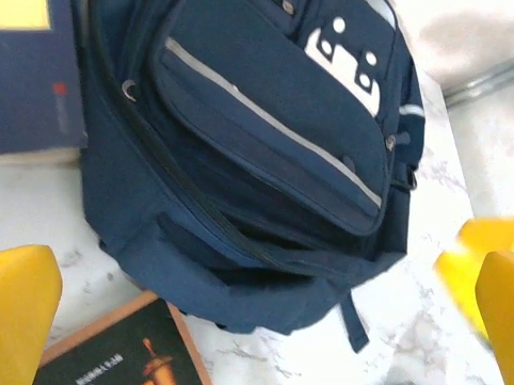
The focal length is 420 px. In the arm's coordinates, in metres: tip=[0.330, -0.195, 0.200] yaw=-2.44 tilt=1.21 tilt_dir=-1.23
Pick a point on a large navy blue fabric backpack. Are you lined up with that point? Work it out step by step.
Large navy blue fabric backpack: pixel (255, 115)
Spot straight below the gripper: (45, 326)
Offset right in the image ~ 0.102 m
Offset up in the image ~ 0.156 m
Image right, in the arm's axes = (cos(yaw), sin(yaw)) = (cos(-2.44), sin(-2.44)) = (-0.764, -0.645)
Image up, in the arm's axes = (-sin(yaw), cos(yaw)) = (0.645, -0.764)
Move = offset right * image right + offset up * image up = 0.102 * (-0.764, -0.645) + 0.156 * (0.645, -0.764) = (0.023, -0.185) m
New position = tip + move = (0.330, -0.195) + (0.023, -0.185) = (0.353, -0.380) m
Length of the move = sqrt(0.023**2 + (-0.185)**2) = 0.186 m
Lined up (within 0.02 m)? 0.186 >= 0.02, so no
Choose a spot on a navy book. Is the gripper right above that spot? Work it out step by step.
Navy book: pixel (1, 73)
Spot straight below the gripper: (45, 326)
Offset right in the image ~ -0.054 m
Offset up in the image ~ 0.130 m
Image right, in the arm's axes = (cos(yaw), sin(yaw)) = (cos(-2.44), sin(-2.44)) = (-0.764, -0.645)
Image up, in the arm's axes = (-sin(yaw), cos(yaw)) = (0.645, -0.764)
Move = offset right * image right + offset up * image up = -0.054 * (-0.764, -0.645) + 0.130 * (0.645, -0.764) = (0.125, -0.064) m
New position = tip + move = (0.330, -0.195) + (0.125, -0.064) = (0.455, -0.259) m
Length of the move = sqrt(0.125**2 + (-0.064)**2) = 0.140 m
Lined up (within 0.02 m)? 0.140 >= 0.02, so no
